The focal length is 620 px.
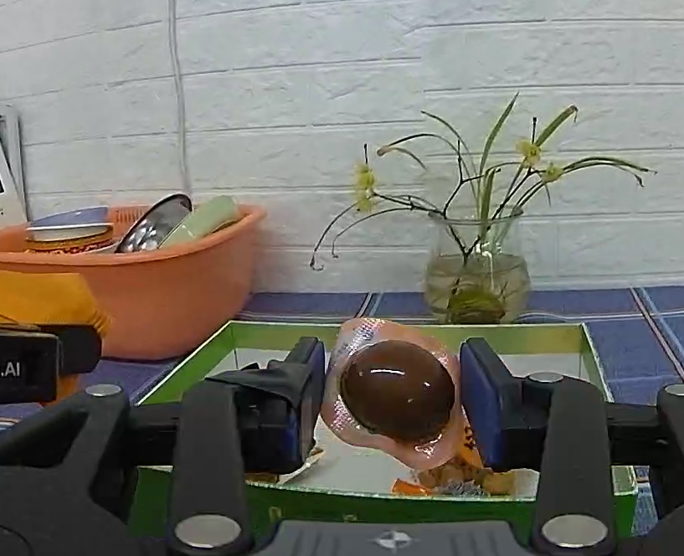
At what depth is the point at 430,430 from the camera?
5.19 inches

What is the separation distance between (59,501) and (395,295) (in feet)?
2.261

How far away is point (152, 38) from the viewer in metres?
0.744

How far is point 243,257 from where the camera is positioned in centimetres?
67.5

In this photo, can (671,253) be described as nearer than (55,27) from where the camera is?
Yes

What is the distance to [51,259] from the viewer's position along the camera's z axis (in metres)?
0.539

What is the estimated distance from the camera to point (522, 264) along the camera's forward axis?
599 millimetres

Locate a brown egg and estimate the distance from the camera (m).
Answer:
[397,393], 0.133 m

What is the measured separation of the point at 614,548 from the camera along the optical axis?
5.5 cm

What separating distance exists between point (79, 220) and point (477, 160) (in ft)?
1.515

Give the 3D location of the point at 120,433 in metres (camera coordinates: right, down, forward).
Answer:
(-0.032, 0.023, 0.085)

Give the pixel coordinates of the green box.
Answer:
(587,360)

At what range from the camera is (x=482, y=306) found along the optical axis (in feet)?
1.954

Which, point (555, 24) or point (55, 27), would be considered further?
point (55, 27)

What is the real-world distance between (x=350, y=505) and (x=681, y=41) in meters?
0.613

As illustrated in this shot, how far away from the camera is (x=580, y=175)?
2.184 feet

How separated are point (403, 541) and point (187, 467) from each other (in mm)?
29

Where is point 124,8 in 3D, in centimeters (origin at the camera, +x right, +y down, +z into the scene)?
(-29.8, -34.7, 74.1)
